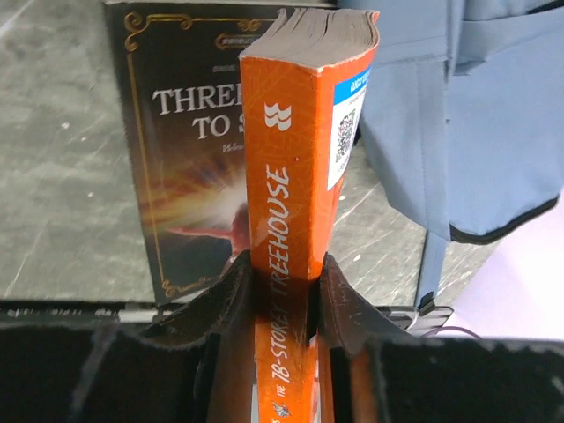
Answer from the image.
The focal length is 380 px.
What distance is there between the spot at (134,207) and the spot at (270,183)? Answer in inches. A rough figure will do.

7 inches

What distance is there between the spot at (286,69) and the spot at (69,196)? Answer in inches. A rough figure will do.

8 inches

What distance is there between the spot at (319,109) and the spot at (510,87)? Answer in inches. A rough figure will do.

12 inches

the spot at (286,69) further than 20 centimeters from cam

nope

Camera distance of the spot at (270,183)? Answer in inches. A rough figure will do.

4 inches

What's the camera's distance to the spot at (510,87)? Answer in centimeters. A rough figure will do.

30 centimeters

